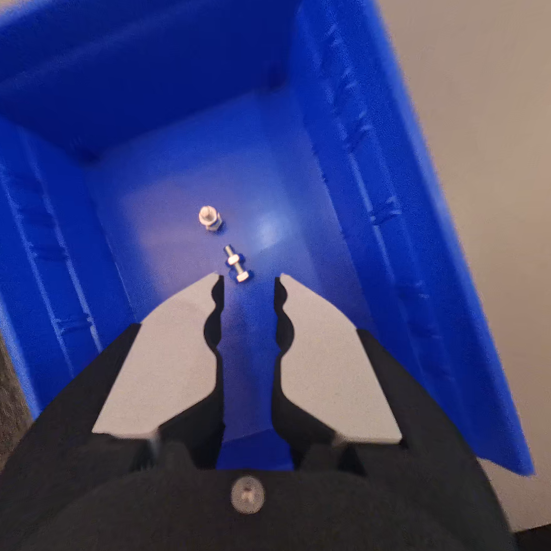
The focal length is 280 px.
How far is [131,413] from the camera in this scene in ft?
0.199

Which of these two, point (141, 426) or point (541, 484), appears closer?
point (141, 426)

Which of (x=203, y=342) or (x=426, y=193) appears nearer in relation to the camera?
(x=203, y=342)

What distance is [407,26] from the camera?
24.4cm

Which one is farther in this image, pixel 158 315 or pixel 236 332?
pixel 236 332

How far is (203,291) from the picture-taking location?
0.109 m

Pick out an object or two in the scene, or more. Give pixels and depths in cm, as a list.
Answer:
- blue bin [370,188]: 17.6 cm

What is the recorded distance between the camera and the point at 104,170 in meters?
0.233

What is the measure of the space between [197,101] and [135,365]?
21.8 cm

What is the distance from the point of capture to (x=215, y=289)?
0.113 m

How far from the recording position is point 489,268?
23.7 centimetres

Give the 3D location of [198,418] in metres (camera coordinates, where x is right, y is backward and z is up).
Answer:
(-0.019, -0.064, -0.035)

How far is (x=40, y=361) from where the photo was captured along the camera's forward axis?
13.3 centimetres

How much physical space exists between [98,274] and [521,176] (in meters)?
0.328

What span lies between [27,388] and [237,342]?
138 millimetres

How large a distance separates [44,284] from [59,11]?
13.6 cm

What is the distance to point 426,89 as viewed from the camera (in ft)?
0.795

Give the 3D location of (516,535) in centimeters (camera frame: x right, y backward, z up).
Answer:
(22.6, -27.1, -24.9)
